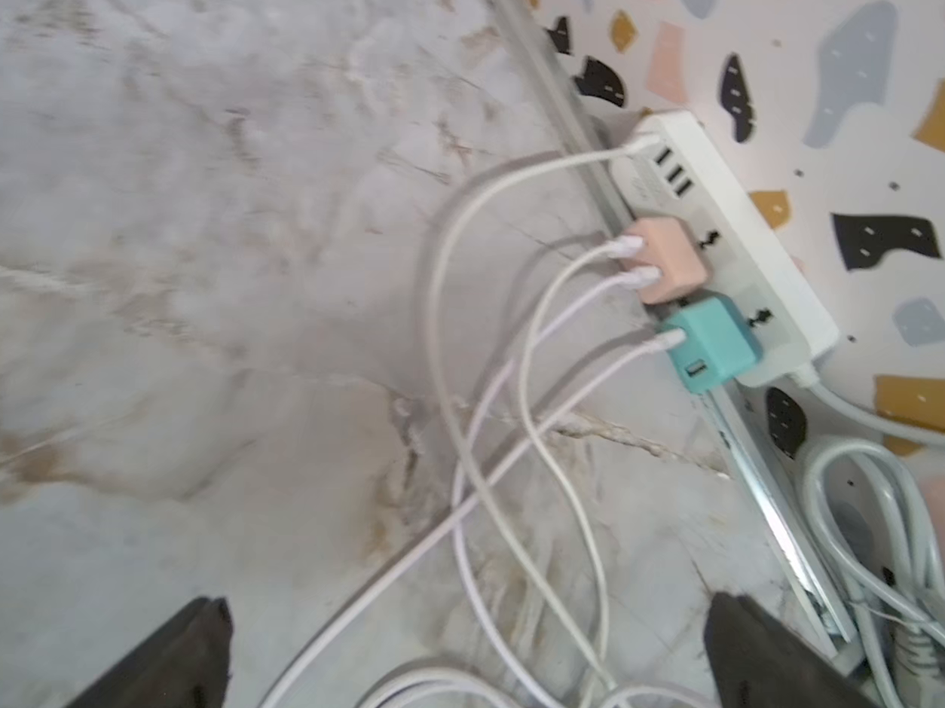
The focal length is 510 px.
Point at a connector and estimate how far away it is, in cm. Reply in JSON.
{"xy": [719, 350], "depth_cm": 26.4}
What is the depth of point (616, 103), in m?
0.36
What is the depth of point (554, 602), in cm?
20.3
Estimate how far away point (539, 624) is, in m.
0.21
